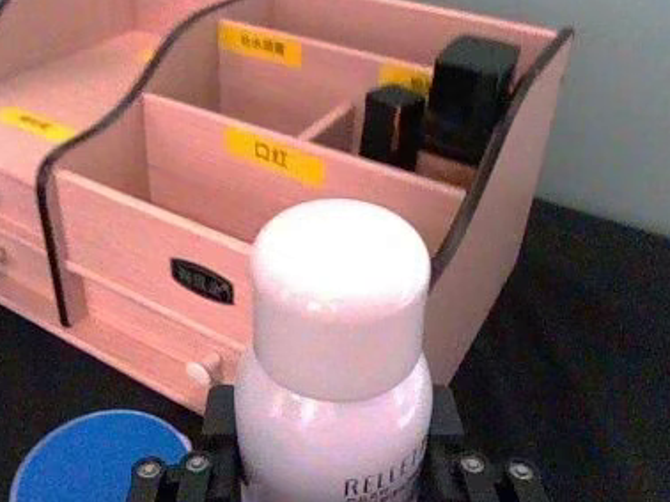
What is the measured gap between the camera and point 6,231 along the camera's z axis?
0.326 m

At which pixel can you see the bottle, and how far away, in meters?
[334, 378], 0.127 meters

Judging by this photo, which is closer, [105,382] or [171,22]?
[105,382]

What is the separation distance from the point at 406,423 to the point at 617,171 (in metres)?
0.359

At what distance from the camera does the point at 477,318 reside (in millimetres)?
342

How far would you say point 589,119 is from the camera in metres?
0.438

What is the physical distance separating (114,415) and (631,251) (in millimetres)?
318

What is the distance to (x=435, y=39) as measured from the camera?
0.351 m

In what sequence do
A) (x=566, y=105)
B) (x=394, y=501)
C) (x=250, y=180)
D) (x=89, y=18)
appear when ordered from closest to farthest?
(x=394, y=501)
(x=250, y=180)
(x=89, y=18)
(x=566, y=105)

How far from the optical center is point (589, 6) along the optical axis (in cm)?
40.2

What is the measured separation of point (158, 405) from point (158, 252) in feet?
0.247

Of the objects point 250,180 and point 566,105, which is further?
point 566,105

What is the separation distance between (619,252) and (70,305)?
1.009 ft

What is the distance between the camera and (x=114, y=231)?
28.2cm

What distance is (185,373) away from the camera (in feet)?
1.028

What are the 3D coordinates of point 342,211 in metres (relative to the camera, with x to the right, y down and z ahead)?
(0.001, -0.008, 0.133)

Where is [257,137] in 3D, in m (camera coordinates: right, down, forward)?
(-0.033, -0.048, 0.293)

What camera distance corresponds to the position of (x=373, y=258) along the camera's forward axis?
122 millimetres
